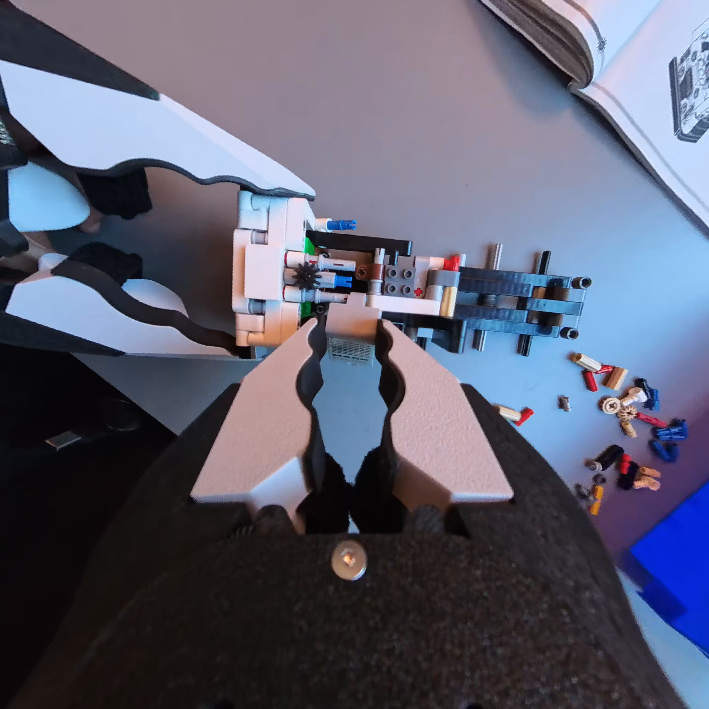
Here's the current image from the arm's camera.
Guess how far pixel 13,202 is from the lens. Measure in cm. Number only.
11
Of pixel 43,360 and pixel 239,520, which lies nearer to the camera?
pixel 239,520
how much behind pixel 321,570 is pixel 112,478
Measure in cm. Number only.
14
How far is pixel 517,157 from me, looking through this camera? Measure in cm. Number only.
19
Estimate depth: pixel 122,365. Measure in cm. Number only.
21
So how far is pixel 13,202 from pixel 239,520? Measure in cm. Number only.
15
